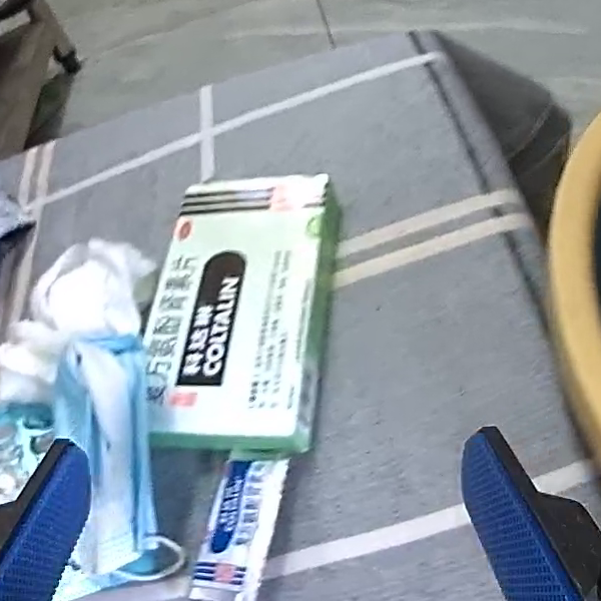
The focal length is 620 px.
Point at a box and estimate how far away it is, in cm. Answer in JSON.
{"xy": [235, 328], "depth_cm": 24.0}
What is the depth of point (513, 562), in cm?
8.8
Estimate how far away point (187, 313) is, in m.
0.251
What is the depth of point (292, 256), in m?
0.254
